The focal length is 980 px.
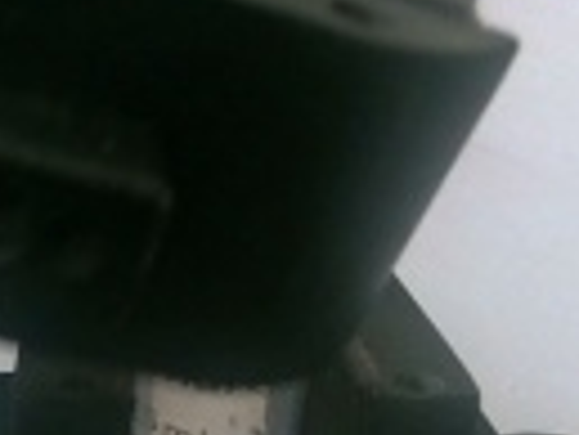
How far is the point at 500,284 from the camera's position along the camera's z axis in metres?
0.25

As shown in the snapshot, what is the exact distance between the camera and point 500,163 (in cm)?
29.3

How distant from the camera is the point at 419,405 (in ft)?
0.29

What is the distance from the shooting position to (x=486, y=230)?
0.884 feet

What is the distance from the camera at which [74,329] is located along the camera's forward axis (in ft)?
0.17

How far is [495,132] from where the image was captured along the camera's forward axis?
0.998ft

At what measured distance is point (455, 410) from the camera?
8.9 cm

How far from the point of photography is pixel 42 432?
0.08 m

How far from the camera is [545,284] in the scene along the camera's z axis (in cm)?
25.4
